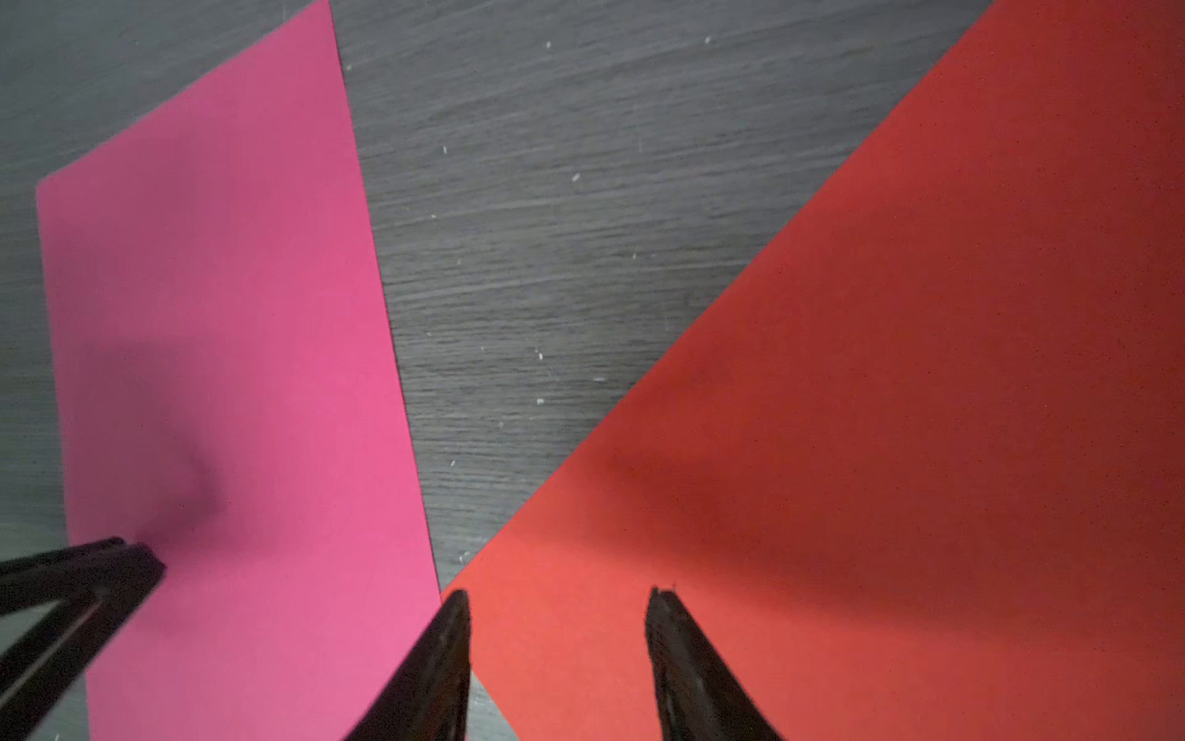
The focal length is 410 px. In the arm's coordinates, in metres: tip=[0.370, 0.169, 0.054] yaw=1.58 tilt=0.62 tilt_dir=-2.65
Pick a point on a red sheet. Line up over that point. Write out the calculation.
Red sheet: at (897, 385)
Spot straight below the gripper: (612, 555)
Gap right in the image: about 0.079 m
Gap up in the image: about 0.049 m
Image right, in the arm's axes = (cos(yaw), sin(yaw)) = (cos(1.58), sin(1.58)) = (-0.009, 1.000)
Image up, in the arm's axes = (-sin(yaw), cos(yaw)) = (-1.000, -0.009)
Move = gap right * image right + gap up * image up = 0.079 * (-0.009, 1.000) + 0.049 * (-1.000, -0.009) = (-0.050, 0.079) m
Goal = tip + move = (0.370, 0.169) + (-0.050, 0.079) = (0.320, 0.248) m
Distance to move = sqrt((-0.050)^2 + 0.079^2) = 0.093 m
Lined up before the move (within 0.02 m)? 0.093 >= 0.02, so no
